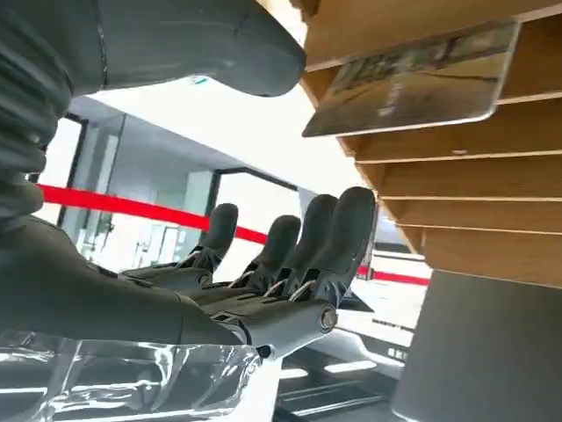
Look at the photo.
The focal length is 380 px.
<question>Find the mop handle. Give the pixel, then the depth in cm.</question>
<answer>Not in frame</answer>
<question>From where this photo was taken, how far away is the surface at (418, 352)?</question>
<answer>26.1 centimeters</answer>
<question>I wonder if the surface at (417, 89) is further away from the camera than the surface at (492, 396). True or false?</question>
<answer>False</answer>
<question>Where in the image do you see a wooden slotted rack, and how far from the camera (in cm)?</question>
<answer>(543, 185), 14.0 centimeters</answer>
<question>Please tell me the depth of the card at pixel (415, 79) as seen from the camera.</question>
<answer>10.7 centimeters</answer>
